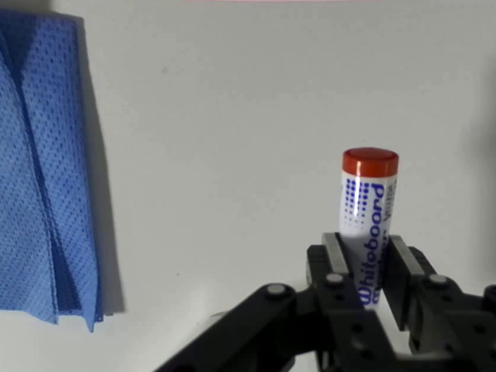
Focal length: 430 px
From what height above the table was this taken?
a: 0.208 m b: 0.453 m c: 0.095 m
a: 0.208 m
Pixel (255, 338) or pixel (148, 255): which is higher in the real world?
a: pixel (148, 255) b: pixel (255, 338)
b: pixel (255, 338)
